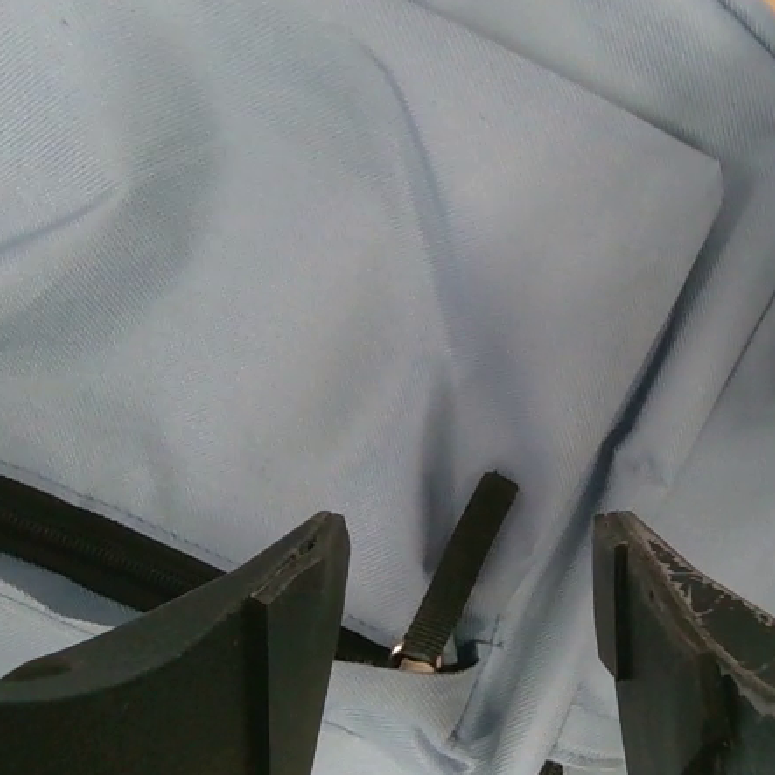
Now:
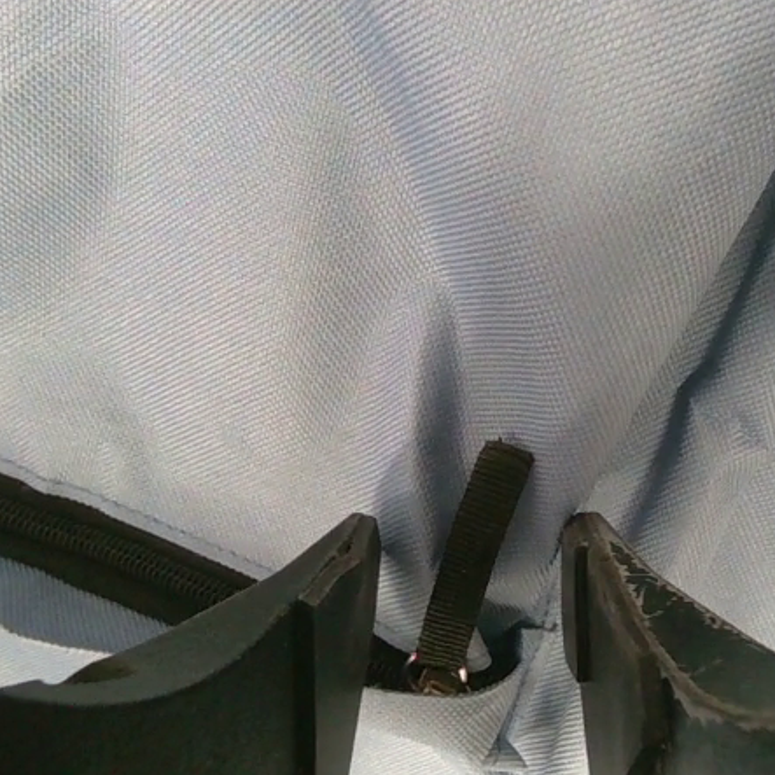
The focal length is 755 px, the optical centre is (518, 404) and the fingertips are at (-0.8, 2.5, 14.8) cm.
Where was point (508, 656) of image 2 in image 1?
[468, 658]
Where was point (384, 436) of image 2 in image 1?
[387, 469]
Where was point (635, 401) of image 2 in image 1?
[589, 447]
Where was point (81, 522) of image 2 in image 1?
[104, 535]
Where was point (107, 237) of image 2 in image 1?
[181, 299]
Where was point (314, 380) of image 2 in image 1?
[332, 422]
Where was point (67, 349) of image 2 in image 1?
[119, 386]
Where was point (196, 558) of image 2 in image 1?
[207, 568]
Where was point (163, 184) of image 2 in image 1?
[237, 264]
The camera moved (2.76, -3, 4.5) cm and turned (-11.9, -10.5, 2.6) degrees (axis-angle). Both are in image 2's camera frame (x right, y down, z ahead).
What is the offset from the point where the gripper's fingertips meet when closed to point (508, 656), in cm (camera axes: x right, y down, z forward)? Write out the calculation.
Same point in image 1: (468, 658)
Lens distortion: small
With the camera's turn undone = (468, 658) rotated by (11.9, 10.5, -2.6) degrees = (614, 492)
Disparity in y = 492 - 656 = -164 px
Pixels from centre = 492 - 404 = 88 px
Depth = (focal length * move down - pixels from centre * move ahead) / disparity = (755 * (-3) - 88 * 4.5) / (-164) = (-2265 - 396) / (-164) = -2661 / (-164) = 16.2 cm
Right of the camera = (x - centre x) * depth / focal length = (508 - 518) * 16.2 / 755 = -0.2 cm
Down from the camera = (y - centre y) * depth / focal length = (656 - 404) * 16.2 / 755 = 5.4 cm
From the fingertips = (right, down, depth) - fingertips = (-0.2, 5.4, 16.2) - (-0.8, 2.5, 14.8) = (0.6, 2.9, 1.4) cm
If I closed now, would that point be between the fingertips? no
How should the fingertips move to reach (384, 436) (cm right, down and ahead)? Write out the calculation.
Same point in image 1: (387, 469)
Lens distortion: small
With the camera's turn undone = (387, 469) rotated by (11.9, 10.5, -2.6) degrees = (526, 314)
Disparity in x = 526 - 384 = 142 px
Pixels from centre = 526 - 518 = 8 px
Depth = (focal length * move right - pixels from centre * move ahead) / disparity = (755 * 2.76 - 8 * 4.5) / 142 = (2083.8 - 36) / 142 = 2047.8 / 142 = 14.4 cm
Right of the camera = (x - centre x) * depth / focal length = (384 - 518) * 14.4 / 755 = -2.6 cm
Down from the camera = (y - centre y) * depth / focal length = (436 - 404) * 14.4 / 755 = 0.6 cm
From the fingertips = (right, down, depth) - fingertips = (-2.6, 0.6, 14.4) - (-0.8, 2.5, 14.8) = (-1.8, -1.9, -0.4) cm
If I closed now, would that point be between the fingertips? maybe
